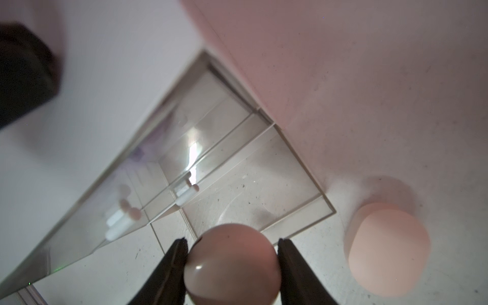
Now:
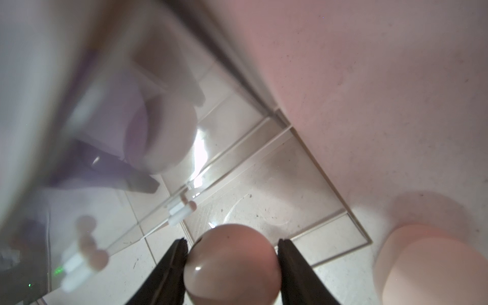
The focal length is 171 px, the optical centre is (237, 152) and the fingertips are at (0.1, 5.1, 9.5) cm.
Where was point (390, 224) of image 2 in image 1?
[356, 204]
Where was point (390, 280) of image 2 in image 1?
[354, 248]
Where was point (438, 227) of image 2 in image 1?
[392, 204]
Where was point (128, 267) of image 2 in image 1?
[130, 258]
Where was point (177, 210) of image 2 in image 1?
[183, 192]
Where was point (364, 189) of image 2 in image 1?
[336, 177]
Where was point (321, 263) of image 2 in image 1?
[298, 232]
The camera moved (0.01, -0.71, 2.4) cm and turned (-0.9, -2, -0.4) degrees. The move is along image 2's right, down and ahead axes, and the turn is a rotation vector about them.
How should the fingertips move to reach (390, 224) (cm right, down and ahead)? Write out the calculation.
Same point in image 1: (356, 204)
Lens distortion: small
Corrected for the turn = (356, 204) rotated by (0.9, 2, 0.4) degrees = (364, 203)
Shift in x = 364 - 390 = -26 px
Pixels from centre = 364 - 237 = 127 px
Depth = (focal length × move right - pixels from centre × move ahead) / shift = (171 × 0.01 - 127 × 2.4) / (-26) = (1.71 - 304.8) / (-26) = -303.09 / (-26) = 11.7 cm
Right of the camera ≈ 10.5 cm
Down from the camera ≈ 4.6 cm
From the fingertips = (right, down, depth) - fingertips = (10.5, 4.6, 11.7) - (0.1, 5.1, 9.5) = (10.4, -0.5, 2.2) cm
If I closed now, would that point be between the fingertips? no
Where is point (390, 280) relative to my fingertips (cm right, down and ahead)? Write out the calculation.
Same point in image 1: (354, 248)
Lens distortion: small
Corrected for the turn = (354, 248) rotated by (0.9, 2, 0.4) degrees = (361, 248)
Shift in y = 248 - 280 = -32 px
Pixels from centre = 248 - 152 = 96 px
Depth = (focal length × move down - pixels from centre × move ahead) / shift = (171 × (-0.71) - 96 × 2.4) / (-32) = (-121.41 - 230.4) / (-32) = -351.81 / (-32) = 11.0 cm
Right of the camera ≈ 9.9 cm
Down from the camera ≈ 7.7 cm
From the fingertips = (right, down, depth) - fingertips = (9.9, 7.7, 11.0) - (0.1, 5.1, 9.5) = (9.8, 2.6, 1.5) cm
If I closed now, would that point be between the fingertips? no
